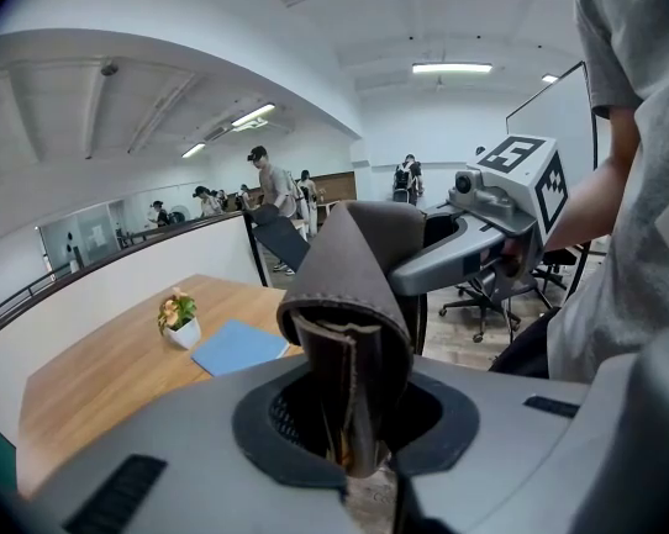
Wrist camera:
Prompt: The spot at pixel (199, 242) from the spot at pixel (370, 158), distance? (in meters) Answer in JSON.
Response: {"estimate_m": 3.850}

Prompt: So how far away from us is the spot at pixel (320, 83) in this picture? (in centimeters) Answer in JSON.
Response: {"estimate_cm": 184.5}

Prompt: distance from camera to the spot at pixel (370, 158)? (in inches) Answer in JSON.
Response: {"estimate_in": 143.6}

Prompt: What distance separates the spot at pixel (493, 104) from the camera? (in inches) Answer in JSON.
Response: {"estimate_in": 85.7}

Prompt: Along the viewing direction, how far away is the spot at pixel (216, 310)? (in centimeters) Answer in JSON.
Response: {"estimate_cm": 58.3}

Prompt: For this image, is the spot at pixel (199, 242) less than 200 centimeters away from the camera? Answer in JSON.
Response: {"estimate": true}

